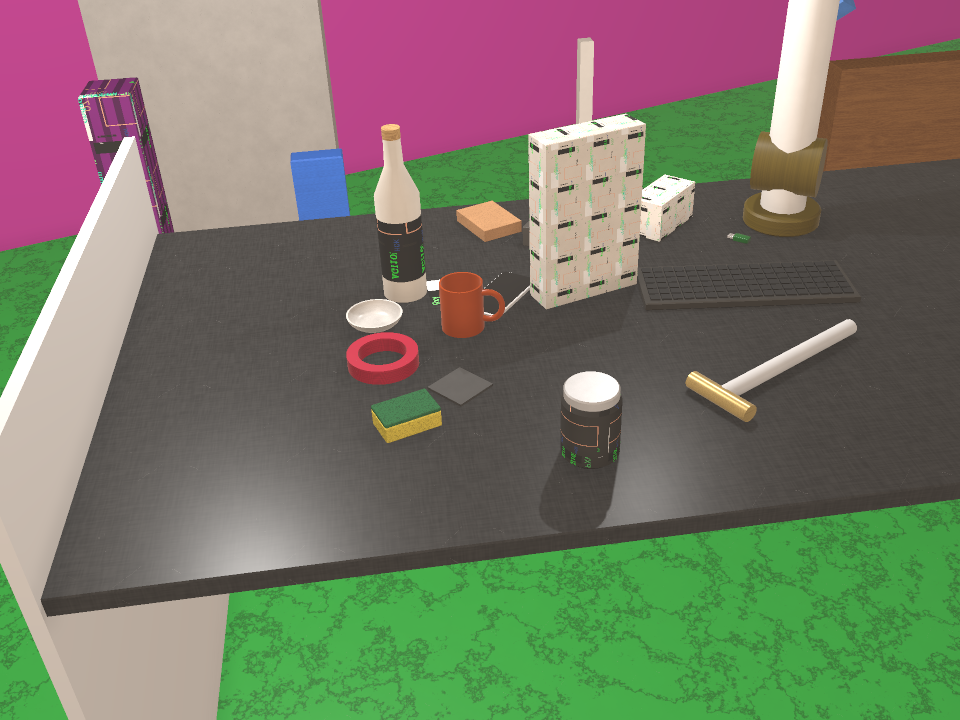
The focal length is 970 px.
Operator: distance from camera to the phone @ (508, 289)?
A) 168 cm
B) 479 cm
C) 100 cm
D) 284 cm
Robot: A) 168 cm
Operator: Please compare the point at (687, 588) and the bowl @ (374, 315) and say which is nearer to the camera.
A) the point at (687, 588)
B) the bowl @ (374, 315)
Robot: B) the bowl @ (374, 315)
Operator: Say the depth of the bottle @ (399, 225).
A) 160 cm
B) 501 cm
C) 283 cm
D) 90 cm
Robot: A) 160 cm
